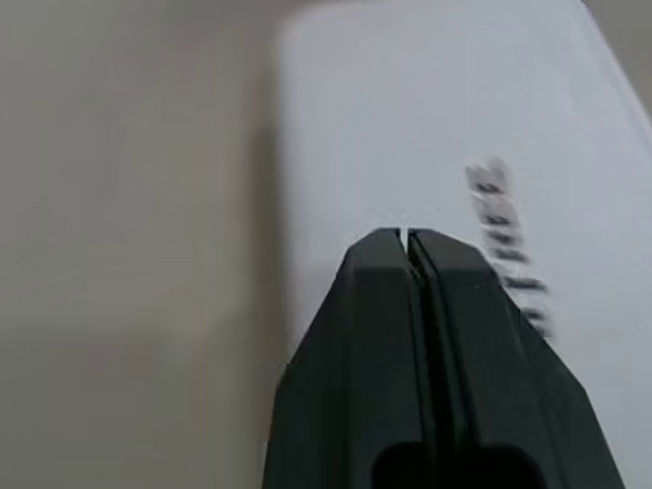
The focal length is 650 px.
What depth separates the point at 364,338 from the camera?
0.215 feet

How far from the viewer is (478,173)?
11.6 cm

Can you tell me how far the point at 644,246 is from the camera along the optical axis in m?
0.107

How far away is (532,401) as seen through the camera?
61 millimetres

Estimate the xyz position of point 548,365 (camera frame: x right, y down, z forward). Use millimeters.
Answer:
(23, 13, 67)

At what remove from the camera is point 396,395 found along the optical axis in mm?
61

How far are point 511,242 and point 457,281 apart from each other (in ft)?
0.131

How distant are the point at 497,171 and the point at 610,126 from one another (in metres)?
0.026

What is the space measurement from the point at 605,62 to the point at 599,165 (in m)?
0.027

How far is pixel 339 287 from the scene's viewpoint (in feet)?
0.248

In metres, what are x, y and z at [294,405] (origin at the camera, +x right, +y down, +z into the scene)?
(-0.003, 0.016, 0.063)

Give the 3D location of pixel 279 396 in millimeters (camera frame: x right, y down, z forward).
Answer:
(-5, 15, 64)

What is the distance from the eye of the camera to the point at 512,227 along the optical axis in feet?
0.359

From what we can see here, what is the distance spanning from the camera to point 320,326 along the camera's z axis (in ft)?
0.237

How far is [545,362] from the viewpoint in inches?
2.65
